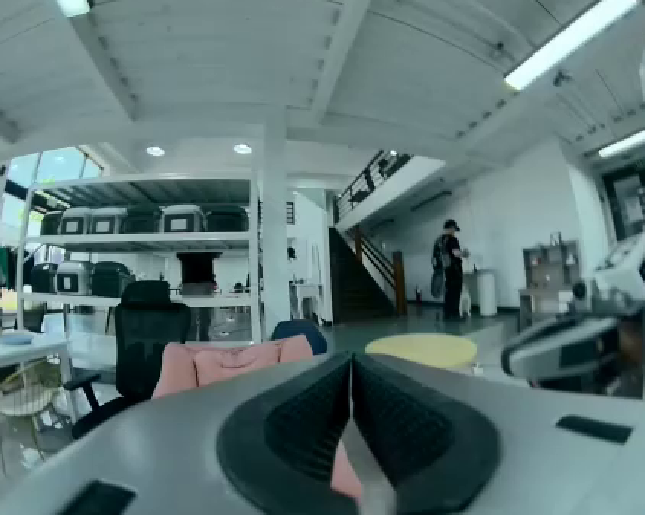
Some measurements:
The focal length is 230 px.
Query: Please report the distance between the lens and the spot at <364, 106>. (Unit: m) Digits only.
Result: 2.15
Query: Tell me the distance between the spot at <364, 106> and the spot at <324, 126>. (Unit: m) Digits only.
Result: 0.49
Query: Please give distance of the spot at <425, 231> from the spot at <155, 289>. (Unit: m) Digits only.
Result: 5.39
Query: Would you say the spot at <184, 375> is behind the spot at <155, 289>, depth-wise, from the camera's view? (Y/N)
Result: N.
